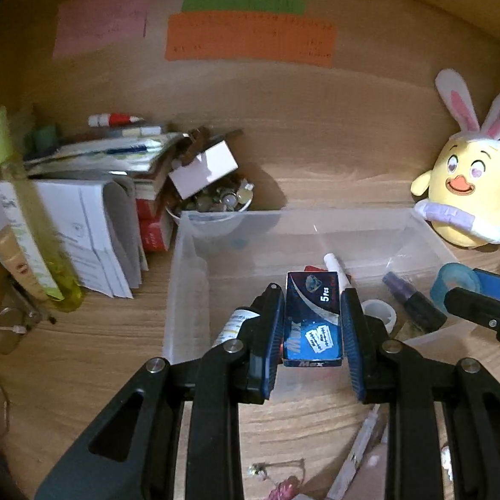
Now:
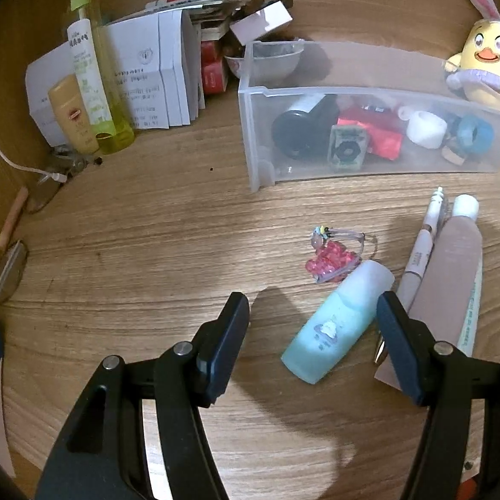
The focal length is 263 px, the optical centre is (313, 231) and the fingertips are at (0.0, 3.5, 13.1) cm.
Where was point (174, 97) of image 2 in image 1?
[113, 274]
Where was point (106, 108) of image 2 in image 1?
[49, 277]
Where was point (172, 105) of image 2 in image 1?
[112, 278]
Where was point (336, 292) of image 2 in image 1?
out of view
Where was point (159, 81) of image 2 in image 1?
[94, 257]
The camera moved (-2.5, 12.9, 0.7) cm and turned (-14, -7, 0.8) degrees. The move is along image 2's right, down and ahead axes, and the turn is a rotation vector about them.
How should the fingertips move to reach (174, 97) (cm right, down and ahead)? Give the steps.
Match in image 1: (113, 274)
Lens distortion: too large to triangulate
Depth by eye ≈ 21.5 cm
Right of the camera ≈ -14.2 cm
Down from the camera ≈ -13.6 cm
From the fingertips = (right, down, depth) − fingertips = (-14.2, -13.6, 21.5) − (0.0, 3.5, 13.1) = (-14.2, -17.1, 8.4) cm
Is that point where the fingertips would close? no
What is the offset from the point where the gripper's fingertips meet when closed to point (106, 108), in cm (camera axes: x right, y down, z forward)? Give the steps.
Match in image 1: (49, 277)
Lens distortion: too large to triangulate
Depth by eye ≈ 18.0 cm
Right of the camera ≈ -20.9 cm
Down from the camera ≈ -12.3 cm
From the fingertips = (right, down, depth) − fingertips = (-20.9, -12.3, 18.0) − (0.0, 3.5, 13.1) = (-20.9, -15.8, 4.9) cm
Is that point where the fingertips would close? no
